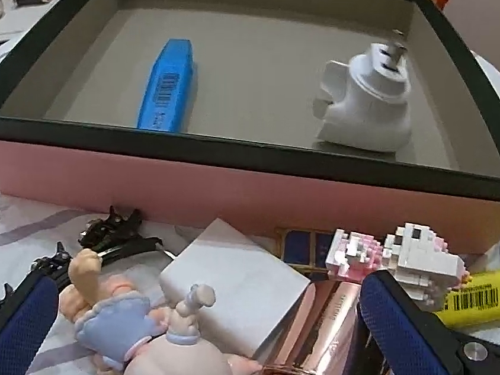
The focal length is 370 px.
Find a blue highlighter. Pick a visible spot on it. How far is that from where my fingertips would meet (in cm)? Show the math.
Where the fingertips would meet: at (205, 264), depth ≈ 13.1 cm
Blue highlighter: at (169, 86), depth ≈ 21.4 cm
Ahead = object depth - fingertip depth = 21.4 - 13.1 = 8.3 cm
Right of the fingertips ≈ -2.2 cm
Down from the fingertips ≈ -8.5 cm
Distance = sqrt(ahead^2 + right^2 + down^2) = sqrt(8.3^2 + (-2.2)^2 + (-8.5)^2) = 12.1 cm
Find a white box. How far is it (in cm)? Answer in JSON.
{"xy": [233, 291], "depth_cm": 13.7}
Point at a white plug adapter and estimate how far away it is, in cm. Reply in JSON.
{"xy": [370, 99], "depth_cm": 17.5}
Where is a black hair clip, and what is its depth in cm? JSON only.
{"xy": [102, 238], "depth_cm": 16.1}
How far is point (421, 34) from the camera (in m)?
0.261
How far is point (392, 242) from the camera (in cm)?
11.9
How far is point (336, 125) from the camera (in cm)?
18.6
